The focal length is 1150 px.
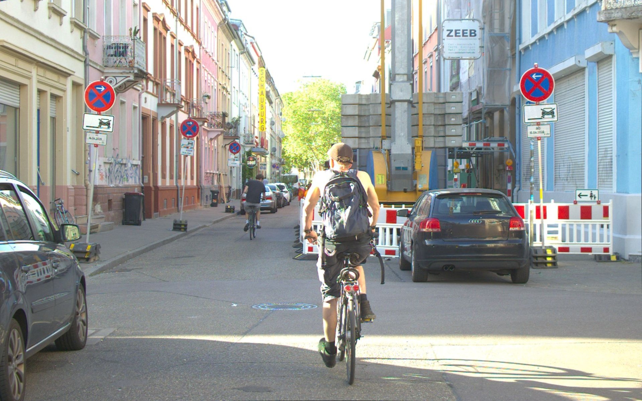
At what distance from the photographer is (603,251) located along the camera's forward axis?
67.7 feet

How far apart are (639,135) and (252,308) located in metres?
9.98

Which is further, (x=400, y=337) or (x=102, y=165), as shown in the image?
(x=102, y=165)

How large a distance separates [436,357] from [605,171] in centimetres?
1438

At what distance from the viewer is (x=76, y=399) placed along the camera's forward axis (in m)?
8.03

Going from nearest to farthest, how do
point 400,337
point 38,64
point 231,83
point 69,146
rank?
point 400,337 < point 38,64 < point 69,146 < point 231,83

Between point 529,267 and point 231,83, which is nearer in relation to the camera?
point 529,267

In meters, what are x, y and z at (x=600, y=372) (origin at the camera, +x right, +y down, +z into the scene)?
(2.30, 1.43, 9.36)

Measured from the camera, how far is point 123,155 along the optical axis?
34900 mm

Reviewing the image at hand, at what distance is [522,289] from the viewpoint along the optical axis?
16.1m

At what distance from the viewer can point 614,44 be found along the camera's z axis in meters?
21.7

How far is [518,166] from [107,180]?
12.1 meters

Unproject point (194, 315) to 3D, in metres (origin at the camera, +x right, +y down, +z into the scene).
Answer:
(-1.40, 1.33, 12.88)

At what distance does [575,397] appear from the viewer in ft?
27.1

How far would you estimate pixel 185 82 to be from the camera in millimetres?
46228

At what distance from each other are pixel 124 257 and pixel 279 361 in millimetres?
13332

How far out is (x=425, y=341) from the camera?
1083 centimetres

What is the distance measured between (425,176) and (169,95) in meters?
17.9

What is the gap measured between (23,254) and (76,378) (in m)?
1.45

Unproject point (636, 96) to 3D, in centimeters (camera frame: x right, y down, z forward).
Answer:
(580, -181, 2089)

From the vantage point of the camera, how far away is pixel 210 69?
6097 centimetres

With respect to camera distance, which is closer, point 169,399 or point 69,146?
point 169,399

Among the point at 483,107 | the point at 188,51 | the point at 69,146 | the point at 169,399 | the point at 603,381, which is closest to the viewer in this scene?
the point at 169,399
